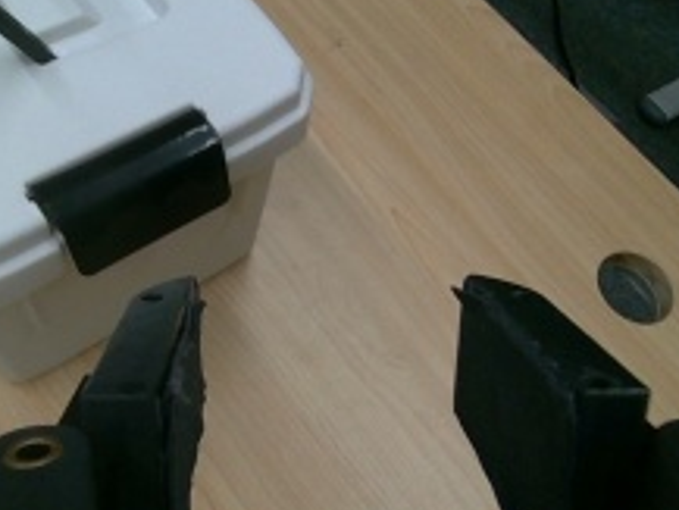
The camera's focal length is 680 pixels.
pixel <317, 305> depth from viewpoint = 15.1 inches.
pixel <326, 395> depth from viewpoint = 14.2 inches.
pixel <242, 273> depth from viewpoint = 15.1 inches.
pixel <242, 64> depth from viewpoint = 10.4 inches.
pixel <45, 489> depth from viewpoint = 2.3 inches.
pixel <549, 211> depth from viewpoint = 17.6 inches.
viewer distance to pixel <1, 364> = 11.8 inches.
